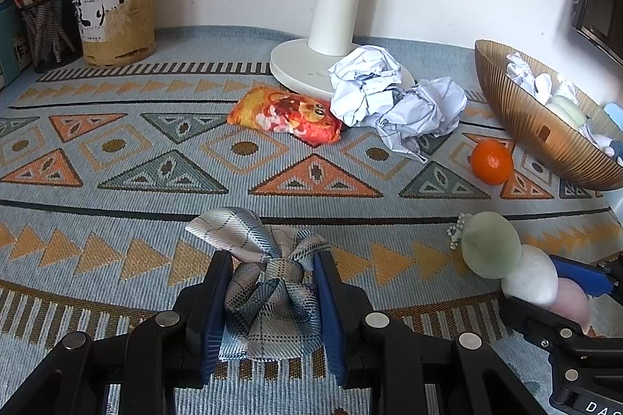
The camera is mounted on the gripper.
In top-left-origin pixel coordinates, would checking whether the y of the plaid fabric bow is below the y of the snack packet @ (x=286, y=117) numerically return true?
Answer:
no
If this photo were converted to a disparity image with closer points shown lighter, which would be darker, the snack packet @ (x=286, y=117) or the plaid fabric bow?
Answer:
the snack packet
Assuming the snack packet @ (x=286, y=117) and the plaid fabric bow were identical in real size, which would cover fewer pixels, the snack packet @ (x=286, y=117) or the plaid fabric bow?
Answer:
the snack packet
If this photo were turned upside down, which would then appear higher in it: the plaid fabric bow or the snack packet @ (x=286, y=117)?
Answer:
the plaid fabric bow
